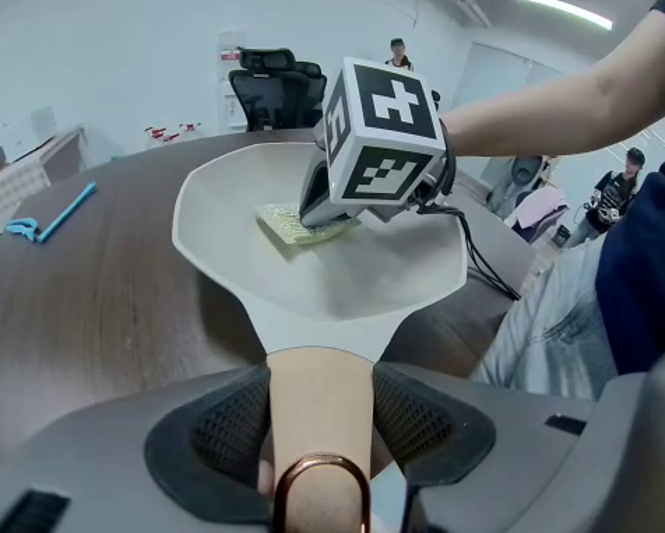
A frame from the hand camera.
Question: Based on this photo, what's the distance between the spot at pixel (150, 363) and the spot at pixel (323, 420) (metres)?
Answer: 0.188 m

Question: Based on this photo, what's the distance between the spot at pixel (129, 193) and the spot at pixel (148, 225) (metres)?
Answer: 0.148 m

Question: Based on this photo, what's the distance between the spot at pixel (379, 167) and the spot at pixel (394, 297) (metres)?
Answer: 0.157 m

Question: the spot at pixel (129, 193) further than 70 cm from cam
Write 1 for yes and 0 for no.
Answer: 0

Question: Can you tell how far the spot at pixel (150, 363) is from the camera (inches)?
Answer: 5.9 in

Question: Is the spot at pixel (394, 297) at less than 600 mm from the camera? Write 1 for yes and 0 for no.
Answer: 1

